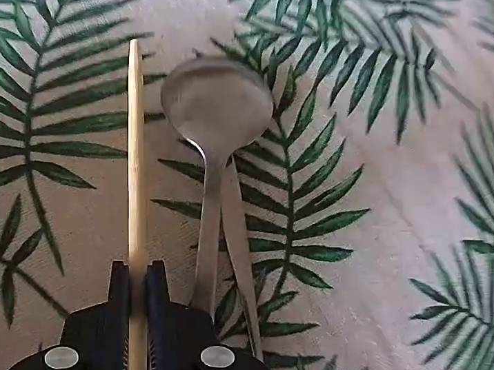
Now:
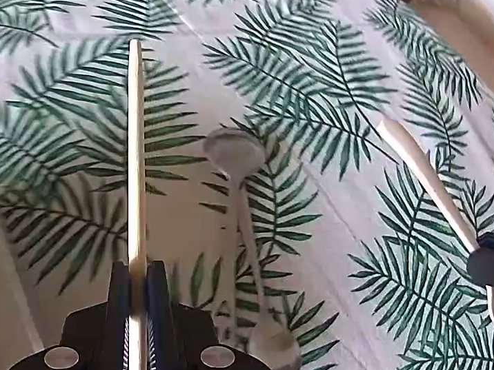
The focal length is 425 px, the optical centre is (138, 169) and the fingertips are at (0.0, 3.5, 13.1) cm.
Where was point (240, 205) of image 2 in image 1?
[226, 200]
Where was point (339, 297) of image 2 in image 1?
[393, 358]
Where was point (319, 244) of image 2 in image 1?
[365, 265]
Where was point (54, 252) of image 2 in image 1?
out of view
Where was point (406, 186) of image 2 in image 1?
[491, 151]
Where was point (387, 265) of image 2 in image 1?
[466, 292]
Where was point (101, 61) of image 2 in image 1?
out of view
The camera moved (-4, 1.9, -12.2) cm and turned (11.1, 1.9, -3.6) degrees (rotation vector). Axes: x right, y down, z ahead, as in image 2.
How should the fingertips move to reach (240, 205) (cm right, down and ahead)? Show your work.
Same point in image 1: (226, 200)
Lens distortion: small
Corrected for the turn = (226, 200) rotated by (-11.1, -1.9, 3.6) degrees = (209, 290)
Parallax in y = 290 − 205 = 85 px
Pixels from centre = 290 − 169 = 121 px
Depth = (focal length × move down − pixels from centre × move ahead) / parallax = (425 × 1.9 − 121 × (-12.2)) / 85 = (807.5 − (-1476.2)) / 85 = 2283.7 / 85 = 26.9 cm
Right of the camera = (x − centre x) × depth / focal length = (240 − 138) × 26.9 / 425 = 6.5 cm
Down from the camera = (y − centre y) × depth / focal length = (205 − 169) × 26.9 / 425 = 2.3 cm
From the fingertips = (right, down, depth) − fingertips = (6.5, 2.3, 26.9) − (0.0, 3.5, 13.1) = (6.5, -1.2, 13.8) cm
Between the fingers? no
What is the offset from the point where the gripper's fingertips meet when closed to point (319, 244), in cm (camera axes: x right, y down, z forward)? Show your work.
Same point in image 1: (365, 265)
Lens distortion: significant, but it mostly cancels in the depth
Corrected for the turn = (365, 265) rotated by (-11.1, -1.9, 3.6) degrees = (353, 369)
Parallax in y = 369 − 244 = 125 px
Pixels from centre = 369 − 169 = 200 px
Depth = (focal length × move down − pixels from centre × move ahead) / parallax = (425 × 1.9 − 200 × (-12.2)) / 125 = (807.5 − (-2440)) / 125 = 3247.5 / 125 = 26.0 cm
Right of the camera ≈ 12.0 cm
Down from the camera ≈ 4.9 cm
From the fingertips = (right, down, depth) − fingertips = (12.0, 4.9, 26.0) − (0.0, 3.5, 13.1) = (12.0, 1.4, 12.9) cm
Between the fingers? no
